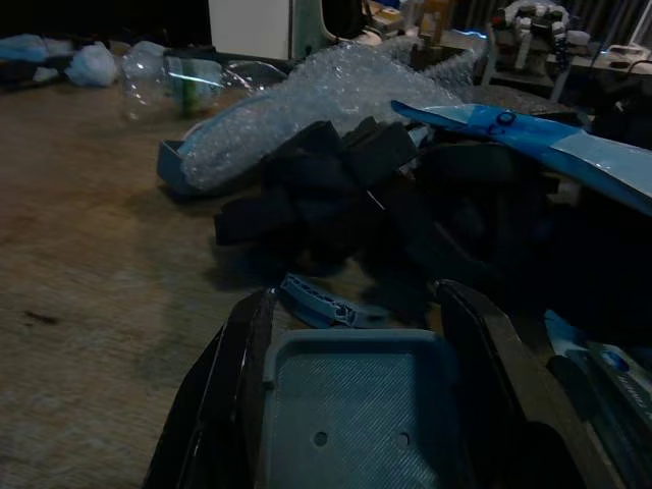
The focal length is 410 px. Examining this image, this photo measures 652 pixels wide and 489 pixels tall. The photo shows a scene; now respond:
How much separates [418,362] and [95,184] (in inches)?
12.08

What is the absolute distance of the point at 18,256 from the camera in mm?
242

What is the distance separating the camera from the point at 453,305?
94mm

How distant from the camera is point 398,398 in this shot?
8.9 cm

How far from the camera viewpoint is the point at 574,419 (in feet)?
0.211

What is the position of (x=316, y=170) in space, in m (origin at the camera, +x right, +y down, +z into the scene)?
(-0.005, -0.034, 0.205)

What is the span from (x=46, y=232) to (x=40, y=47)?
1.521 feet

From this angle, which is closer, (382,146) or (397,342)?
(397,342)

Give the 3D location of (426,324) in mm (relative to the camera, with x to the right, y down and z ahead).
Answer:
(51, 44, 214)

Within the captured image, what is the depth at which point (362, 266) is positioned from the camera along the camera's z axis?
241 millimetres

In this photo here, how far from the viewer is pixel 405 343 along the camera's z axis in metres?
0.096

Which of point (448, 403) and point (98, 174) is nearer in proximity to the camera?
point (448, 403)

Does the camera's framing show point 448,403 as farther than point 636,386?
No

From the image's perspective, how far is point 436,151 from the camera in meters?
0.206

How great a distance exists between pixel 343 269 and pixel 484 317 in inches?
6.19

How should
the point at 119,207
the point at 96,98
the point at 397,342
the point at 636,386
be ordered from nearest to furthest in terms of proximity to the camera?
the point at 397,342 → the point at 636,386 → the point at 119,207 → the point at 96,98

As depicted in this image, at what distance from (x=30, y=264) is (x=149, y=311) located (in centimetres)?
8.6

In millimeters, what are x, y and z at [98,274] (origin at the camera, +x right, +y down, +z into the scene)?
(-128, 19, 232)

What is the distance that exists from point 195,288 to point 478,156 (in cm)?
16.1

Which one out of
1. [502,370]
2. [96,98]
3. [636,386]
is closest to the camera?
[502,370]

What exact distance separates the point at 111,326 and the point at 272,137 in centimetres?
14.1

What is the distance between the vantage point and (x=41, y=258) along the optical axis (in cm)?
24.1

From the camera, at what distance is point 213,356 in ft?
0.259
